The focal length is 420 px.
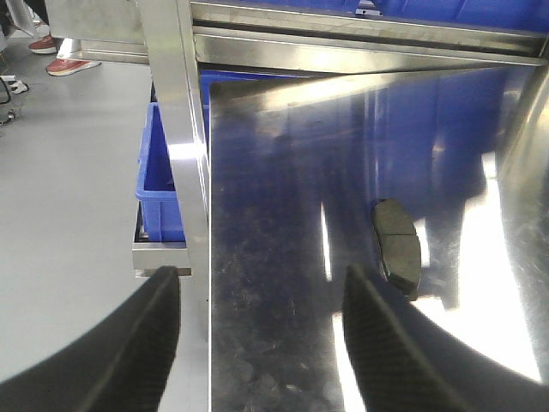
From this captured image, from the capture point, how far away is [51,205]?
162.7 cm

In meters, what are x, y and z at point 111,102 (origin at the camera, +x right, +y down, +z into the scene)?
(-0.776, -0.434, 2.177)

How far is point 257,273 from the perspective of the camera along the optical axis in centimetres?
37.2

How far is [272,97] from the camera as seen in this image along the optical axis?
58.7 cm

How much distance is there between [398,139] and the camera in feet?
1.700

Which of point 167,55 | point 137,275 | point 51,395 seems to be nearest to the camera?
point 51,395

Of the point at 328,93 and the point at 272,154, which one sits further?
the point at 328,93

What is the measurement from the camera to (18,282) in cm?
137.6

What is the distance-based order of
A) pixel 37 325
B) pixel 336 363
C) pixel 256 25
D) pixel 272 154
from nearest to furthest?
1. pixel 336 363
2. pixel 272 154
3. pixel 256 25
4. pixel 37 325

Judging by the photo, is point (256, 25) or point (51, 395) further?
point (256, 25)

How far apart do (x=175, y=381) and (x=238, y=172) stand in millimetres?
799

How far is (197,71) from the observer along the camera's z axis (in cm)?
60.2

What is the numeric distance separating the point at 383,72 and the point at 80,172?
148.0 centimetres

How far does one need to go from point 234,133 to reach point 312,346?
28.8 cm

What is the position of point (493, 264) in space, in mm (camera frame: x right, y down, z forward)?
(206, 69, 378)

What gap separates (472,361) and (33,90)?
2643 mm

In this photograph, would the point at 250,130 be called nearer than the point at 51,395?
No

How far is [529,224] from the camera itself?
1.359 ft

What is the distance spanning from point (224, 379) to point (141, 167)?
67.1cm

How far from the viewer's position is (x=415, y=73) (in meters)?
0.644

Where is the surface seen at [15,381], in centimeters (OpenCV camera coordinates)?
(-3.9, 3.1, 6.7)

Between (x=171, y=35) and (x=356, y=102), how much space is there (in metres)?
0.262

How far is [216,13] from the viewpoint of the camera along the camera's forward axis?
1.977 feet
